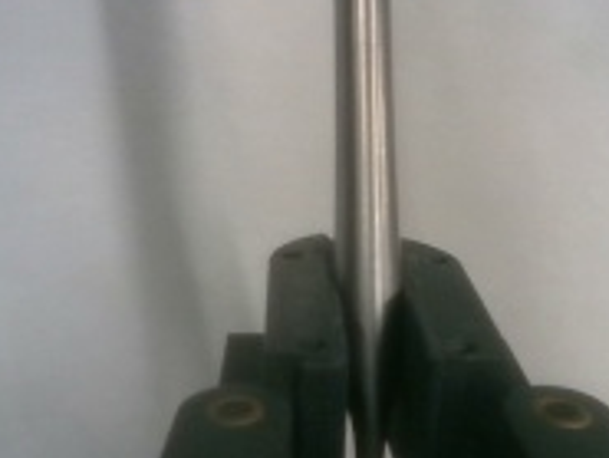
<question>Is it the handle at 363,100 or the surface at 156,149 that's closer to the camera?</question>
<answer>The handle at 363,100</answer>
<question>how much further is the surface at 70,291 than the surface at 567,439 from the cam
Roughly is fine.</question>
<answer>About 0.06 m</answer>
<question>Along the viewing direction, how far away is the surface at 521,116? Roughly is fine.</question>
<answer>About 0.17 m</answer>
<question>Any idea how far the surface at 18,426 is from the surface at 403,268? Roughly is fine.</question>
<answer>About 0.07 m</answer>
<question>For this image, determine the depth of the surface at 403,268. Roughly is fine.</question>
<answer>About 0.09 m</answer>
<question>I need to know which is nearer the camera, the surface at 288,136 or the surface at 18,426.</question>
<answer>The surface at 18,426</answer>
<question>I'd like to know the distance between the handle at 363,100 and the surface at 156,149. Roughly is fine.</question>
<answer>About 0.06 m</answer>
